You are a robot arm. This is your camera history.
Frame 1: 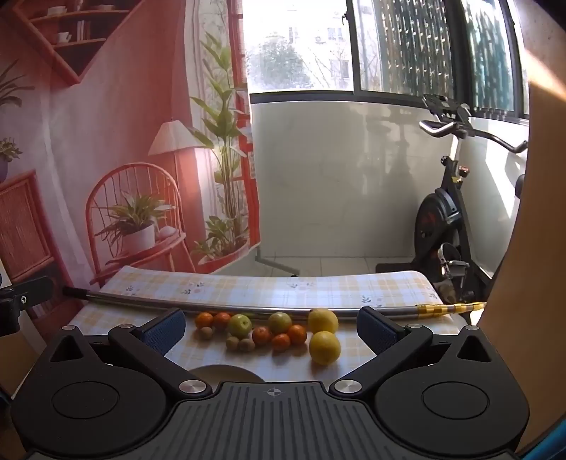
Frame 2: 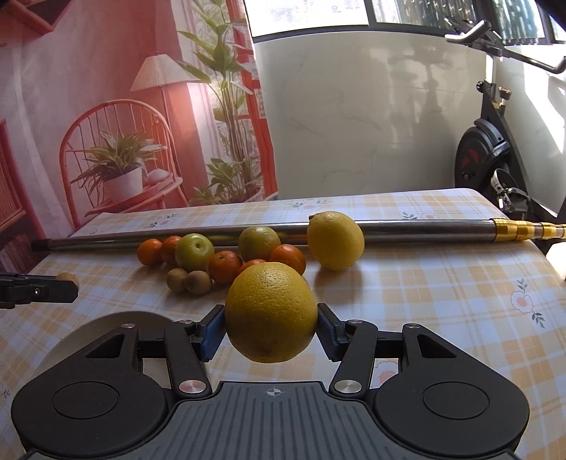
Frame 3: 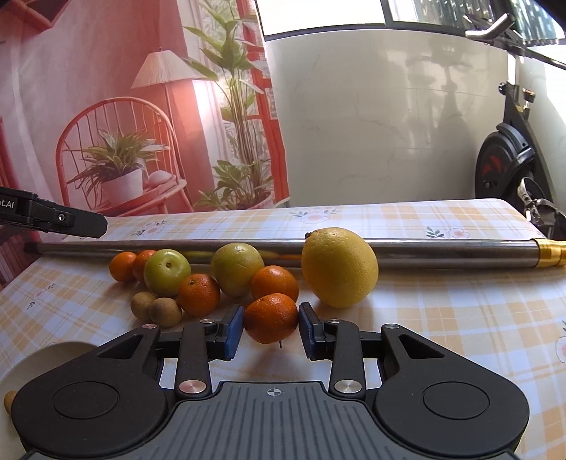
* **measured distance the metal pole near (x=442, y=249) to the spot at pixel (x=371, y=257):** 8.0 centimeters
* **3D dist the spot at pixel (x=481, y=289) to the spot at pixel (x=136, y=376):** 24.6 centimeters
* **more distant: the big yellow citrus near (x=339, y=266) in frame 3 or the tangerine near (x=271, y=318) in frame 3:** the big yellow citrus
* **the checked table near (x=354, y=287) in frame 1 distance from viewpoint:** 63.4 centimeters
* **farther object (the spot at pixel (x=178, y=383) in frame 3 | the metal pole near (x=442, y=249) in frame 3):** the metal pole near (x=442, y=249) in frame 3
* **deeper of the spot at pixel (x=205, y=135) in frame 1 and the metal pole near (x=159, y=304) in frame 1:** the spot at pixel (x=205, y=135) in frame 1
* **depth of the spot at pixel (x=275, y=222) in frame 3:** 35.8 centimeters
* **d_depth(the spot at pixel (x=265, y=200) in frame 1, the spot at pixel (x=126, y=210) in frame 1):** 73.6 centimeters
